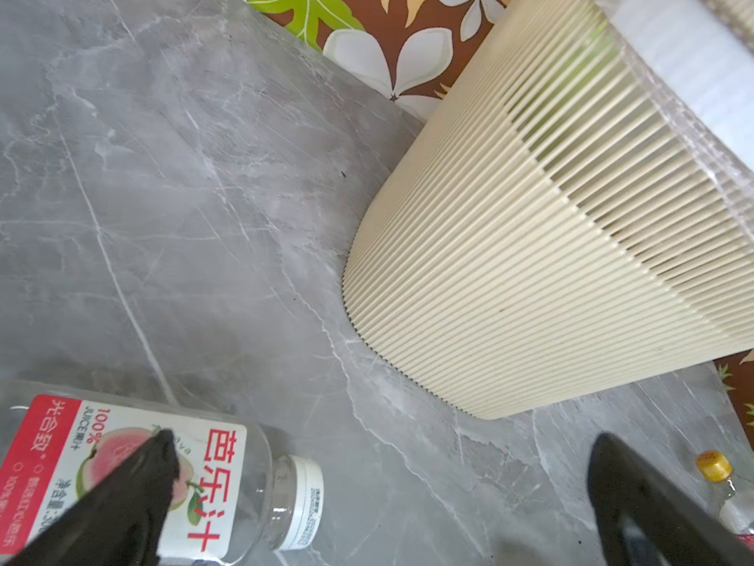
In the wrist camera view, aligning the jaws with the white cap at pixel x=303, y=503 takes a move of 3.9 centimetres to the left and 12.6 centimetres down.
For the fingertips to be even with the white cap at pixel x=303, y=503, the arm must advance 6.7 centimetres.
